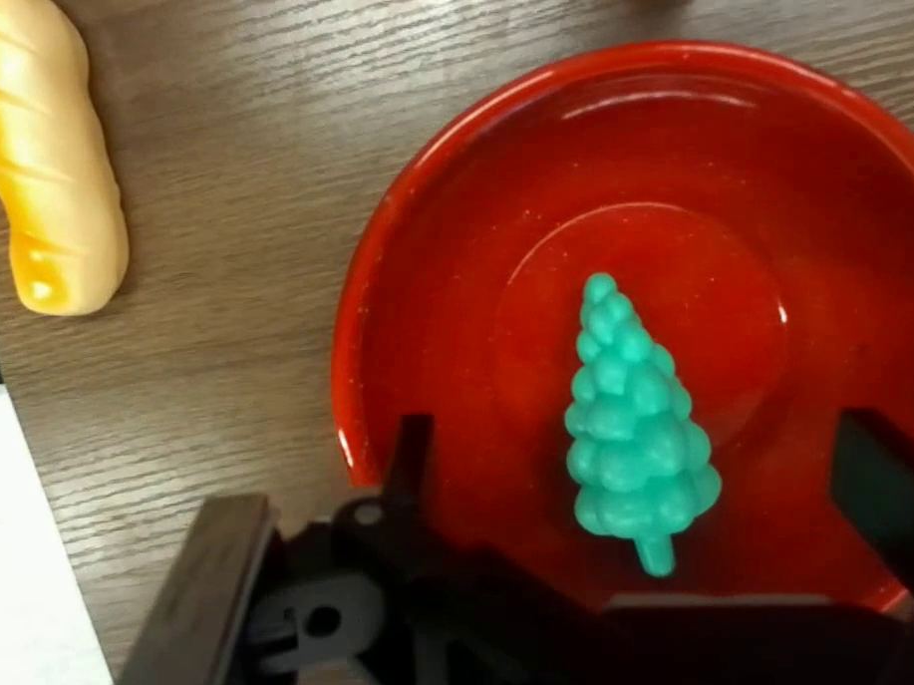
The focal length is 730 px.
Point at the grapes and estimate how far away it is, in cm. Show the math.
Position in the image: (641, 443)
Edges: (611, 276), (660, 576)
Size in pixels = √((660 − 611)² + (576 − 276)²) = 304 px
True size ≈ 9.3 cm
Depth = focal length × true size / size in pixels = 730 × 9.3 / 304 = 22.3 cm
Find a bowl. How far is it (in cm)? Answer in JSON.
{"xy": [666, 58], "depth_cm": 16.7}
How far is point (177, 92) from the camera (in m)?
0.24
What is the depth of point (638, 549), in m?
0.23
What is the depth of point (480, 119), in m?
0.17
